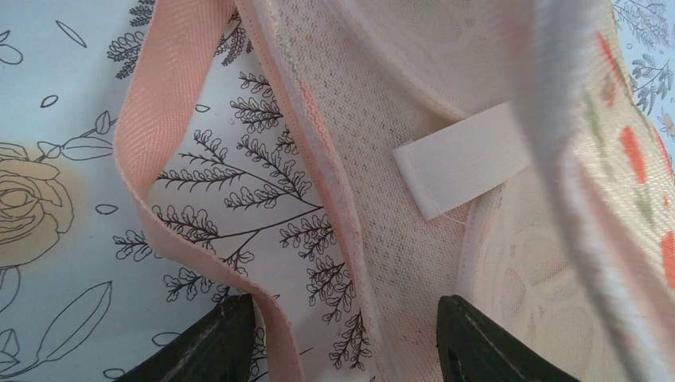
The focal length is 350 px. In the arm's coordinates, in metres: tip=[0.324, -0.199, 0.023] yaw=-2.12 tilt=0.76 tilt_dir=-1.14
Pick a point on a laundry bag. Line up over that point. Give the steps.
Laundry bag: pixel (519, 219)
Where the gripper would land: (322, 306)
Gap right in the image ~ 0.096 m
Gap up in the image ~ 0.031 m
Image right, in the arm's axes = (cos(yaw), sin(yaw)) = (cos(-2.12), sin(-2.12)) = (-0.522, -0.853)
Image up, in the arm's axes = (-sin(yaw), cos(yaw)) = (0.853, -0.522)
Move = gap right * image right + gap up * image up = 0.096 * (-0.522, -0.853) + 0.031 * (0.853, -0.522) = (-0.024, -0.098) m
Goal = tip + move = (0.324, -0.199) + (-0.024, -0.098) = (0.300, -0.297) m
Length of the move = sqrt((-0.024)**2 + (-0.098)**2) = 0.101 m
Lined up before the move (within 0.02 m)? 0.101 >= 0.02, so no
